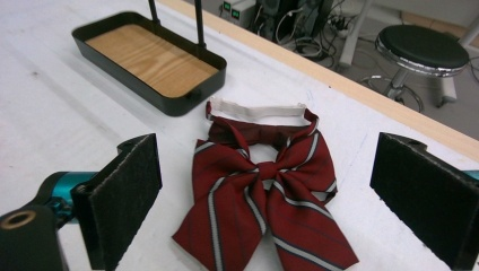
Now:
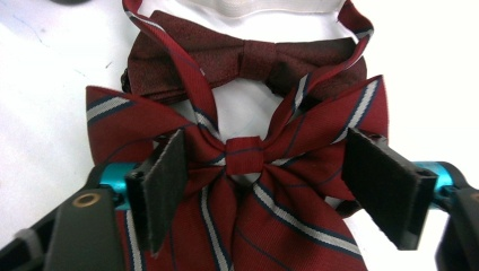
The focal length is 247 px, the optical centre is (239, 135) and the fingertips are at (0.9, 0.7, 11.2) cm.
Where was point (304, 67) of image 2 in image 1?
[289, 134]
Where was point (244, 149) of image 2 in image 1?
[266, 164]
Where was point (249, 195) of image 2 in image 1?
[270, 191]
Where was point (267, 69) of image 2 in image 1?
[272, 136]
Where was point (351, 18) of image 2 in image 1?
[309, 115]
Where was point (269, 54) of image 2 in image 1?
[273, 129]
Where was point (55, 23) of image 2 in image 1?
[169, 124]
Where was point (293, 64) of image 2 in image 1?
[284, 133]
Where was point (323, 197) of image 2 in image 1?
[309, 190]
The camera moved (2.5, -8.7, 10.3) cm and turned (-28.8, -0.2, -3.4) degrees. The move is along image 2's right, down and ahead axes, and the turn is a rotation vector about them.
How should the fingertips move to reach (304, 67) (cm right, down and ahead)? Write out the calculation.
Match in image 1: (289, 134)
Lens distortion: small
With the camera's turn undone = (289, 134) rotated by (28.8, 0.2, 3.4) degrees = (301, 2)
Shift in y = 2 − 67 = -65 px
Pixels from centre = 2 − 135 = -133 px
Depth = (focal length × move down − pixels from centre × move ahead) / shift = (247 × (-8.7) − (-133) × 10.3) / (-65) = (-2148.9 − (-1369.9)) / (-65) = -779 / (-65) = 12.0 cm
Right of the camera = (x − centre x) × depth / focal length = (304 − 239) × 12.0 / 247 = 3.2 cm
Down from the camera = (y − centre y) × depth / focal length = (67 − 135) × 12.0 / 247 = -3.3 cm
Offset = (right, down, depth) − fingertips = (3.2, -3.3, 12.0) − (0.9, 0.7, 11.2) = (2.3, -4.0, 0.8) cm
Between the fingers? no
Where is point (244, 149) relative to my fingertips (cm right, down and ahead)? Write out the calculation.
Match in image 1: (266, 164)
Lens distortion: small
With the camera's turn undone = (266, 164) rotated by (28.8, 0.2, 3.4) degrees = (271, 37)
Shift in y = 37 − 149 = -112 px
Pixels from centre = 37 − 135 = -98 px
Depth = (focal length × move down − pixels from centre × move ahead) / shift = (247 × (-8.7) − (-98) × 10.3) / (-112) = (-2148.9 − (-1009.4)) / (-112) = -1139.5 / (-112) = 10.2 cm
Right of the camera = (x − centre x) × depth / focal length = (244 − 239) × 10.2 / 247 = 0.2 cm
Down from the camera = (y − centre y) × depth / focal length = (149 − 135) × 10.2 / 247 = 0.6 cm
Offset = (right, down, depth) − fingertips = (0.2, 0.6, 10.2) − (0.9, 0.7, 11.2) = (-0.7, -0.1, -1.0) cm
Between the fingers? yes
